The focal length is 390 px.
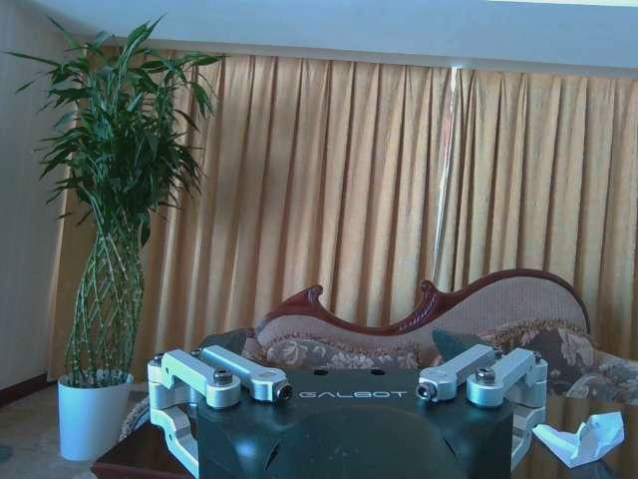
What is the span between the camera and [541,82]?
101.08 inches

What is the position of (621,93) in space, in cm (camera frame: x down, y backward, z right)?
(-98.0, -252.9, 195.5)

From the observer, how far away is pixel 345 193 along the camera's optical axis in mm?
2597

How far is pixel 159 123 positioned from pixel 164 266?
0.997m

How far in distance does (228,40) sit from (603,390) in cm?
252.3

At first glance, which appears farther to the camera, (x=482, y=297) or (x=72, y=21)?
(x=72, y=21)

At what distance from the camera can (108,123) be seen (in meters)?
1.836

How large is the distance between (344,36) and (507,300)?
165.8cm

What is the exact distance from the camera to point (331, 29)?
2122 millimetres

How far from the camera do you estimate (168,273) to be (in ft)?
8.560

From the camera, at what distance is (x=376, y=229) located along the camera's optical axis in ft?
8.401

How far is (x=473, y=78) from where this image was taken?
2.584 metres

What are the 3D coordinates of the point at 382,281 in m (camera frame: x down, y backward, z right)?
(0.242, -2.547, 0.401)

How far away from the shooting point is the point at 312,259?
2.591m

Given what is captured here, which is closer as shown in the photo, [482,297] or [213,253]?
[482,297]

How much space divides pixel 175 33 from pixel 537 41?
203.0 centimetres

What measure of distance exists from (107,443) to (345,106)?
2326mm

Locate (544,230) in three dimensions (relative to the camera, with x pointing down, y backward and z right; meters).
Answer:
(-0.093, -2.521, 1.450)

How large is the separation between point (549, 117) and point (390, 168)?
109.8cm

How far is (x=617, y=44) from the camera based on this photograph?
2015 millimetres

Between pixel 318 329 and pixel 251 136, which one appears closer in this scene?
pixel 318 329
